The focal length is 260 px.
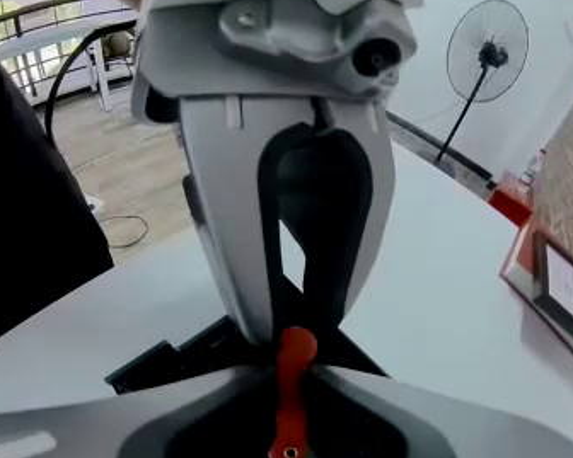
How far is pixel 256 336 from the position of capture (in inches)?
4.24

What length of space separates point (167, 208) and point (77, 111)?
1.512m

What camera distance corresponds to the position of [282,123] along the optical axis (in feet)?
0.335

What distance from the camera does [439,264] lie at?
278 mm

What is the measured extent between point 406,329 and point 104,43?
2.711 metres

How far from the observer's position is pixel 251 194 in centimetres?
9.8

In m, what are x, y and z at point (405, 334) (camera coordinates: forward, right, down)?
(0.214, 0.111, 0.099)

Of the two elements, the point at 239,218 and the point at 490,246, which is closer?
the point at 239,218

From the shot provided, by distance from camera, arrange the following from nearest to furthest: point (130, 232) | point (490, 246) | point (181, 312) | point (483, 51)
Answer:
point (181, 312), point (490, 246), point (130, 232), point (483, 51)

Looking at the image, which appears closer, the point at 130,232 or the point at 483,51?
the point at 130,232

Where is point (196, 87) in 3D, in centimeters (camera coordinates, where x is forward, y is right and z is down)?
(8.3, -3.2, -5.1)

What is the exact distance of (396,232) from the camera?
30.4 centimetres

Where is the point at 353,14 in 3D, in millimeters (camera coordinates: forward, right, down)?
(86, 27, -89)

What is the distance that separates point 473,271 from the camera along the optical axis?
0.916 ft

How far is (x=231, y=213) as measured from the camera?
0.096 m

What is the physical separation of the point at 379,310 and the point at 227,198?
0.195 meters

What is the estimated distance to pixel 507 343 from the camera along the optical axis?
214 millimetres

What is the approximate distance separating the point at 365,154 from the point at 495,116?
2703 mm

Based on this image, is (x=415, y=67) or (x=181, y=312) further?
(x=415, y=67)

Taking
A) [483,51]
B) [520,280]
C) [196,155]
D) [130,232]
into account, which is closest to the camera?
[196,155]

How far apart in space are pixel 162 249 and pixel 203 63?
186mm

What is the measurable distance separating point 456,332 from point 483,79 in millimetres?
2362

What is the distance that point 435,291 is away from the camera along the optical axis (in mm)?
250
